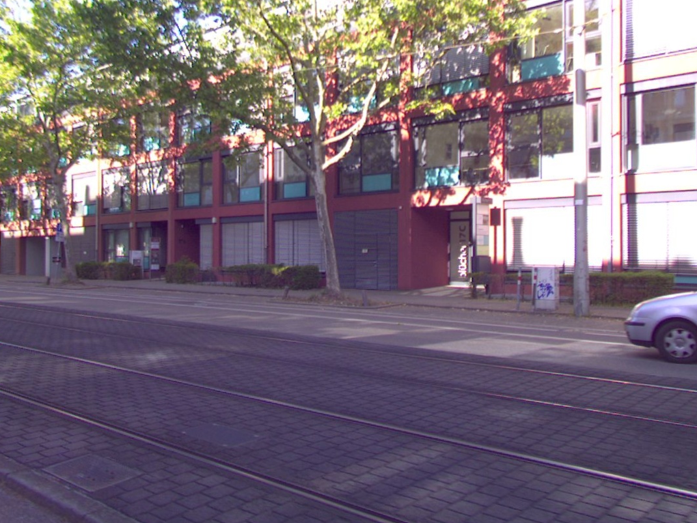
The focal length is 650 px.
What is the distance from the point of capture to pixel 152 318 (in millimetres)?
15570

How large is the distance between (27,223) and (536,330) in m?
41.3

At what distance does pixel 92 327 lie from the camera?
12414 millimetres

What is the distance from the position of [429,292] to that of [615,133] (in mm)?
8369

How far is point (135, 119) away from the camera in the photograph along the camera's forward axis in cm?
2963

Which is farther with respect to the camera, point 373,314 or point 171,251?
point 171,251

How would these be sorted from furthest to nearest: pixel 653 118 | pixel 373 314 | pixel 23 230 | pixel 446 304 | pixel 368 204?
pixel 23 230 → pixel 368 204 → pixel 653 118 → pixel 446 304 → pixel 373 314

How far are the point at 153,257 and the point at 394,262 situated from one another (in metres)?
14.5

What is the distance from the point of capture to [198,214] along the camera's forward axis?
32243mm

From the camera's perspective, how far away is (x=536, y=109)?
68.7ft

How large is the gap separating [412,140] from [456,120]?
1937mm

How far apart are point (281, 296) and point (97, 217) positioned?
1952cm

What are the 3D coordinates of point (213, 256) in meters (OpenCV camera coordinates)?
(-6.54, -0.23, 31.49)

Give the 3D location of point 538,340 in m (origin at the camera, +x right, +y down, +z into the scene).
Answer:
(3.44, 1.39, 11.88)

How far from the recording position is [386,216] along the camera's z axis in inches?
970

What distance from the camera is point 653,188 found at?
18.6 meters

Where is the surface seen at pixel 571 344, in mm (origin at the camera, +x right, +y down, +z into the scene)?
(3866, 1388, 11372)

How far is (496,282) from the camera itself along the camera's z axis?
2178 centimetres

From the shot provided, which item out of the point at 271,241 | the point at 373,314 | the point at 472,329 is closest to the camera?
the point at 472,329

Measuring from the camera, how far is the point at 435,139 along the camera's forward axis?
25.3 metres

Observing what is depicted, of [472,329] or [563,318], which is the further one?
[563,318]

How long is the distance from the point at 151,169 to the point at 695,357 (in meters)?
31.1
